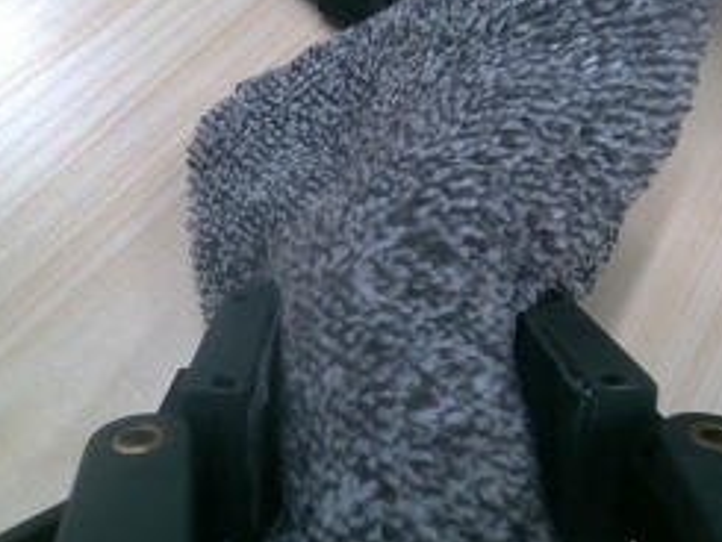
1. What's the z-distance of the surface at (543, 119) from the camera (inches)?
The surface at (543, 119) sits about 3.7in away.
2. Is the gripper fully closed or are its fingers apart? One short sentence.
Its fingers are apart, with fabric between them.
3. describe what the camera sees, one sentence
A speckled gray and black fabric item sits between two dark gripper fingers above a light wood-grain surface.
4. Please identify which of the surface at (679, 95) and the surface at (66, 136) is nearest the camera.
The surface at (679, 95) is closest.
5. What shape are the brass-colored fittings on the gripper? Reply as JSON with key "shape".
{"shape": "round"}
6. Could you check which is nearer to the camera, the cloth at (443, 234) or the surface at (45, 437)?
The cloth at (443, 234) is the nearer one.
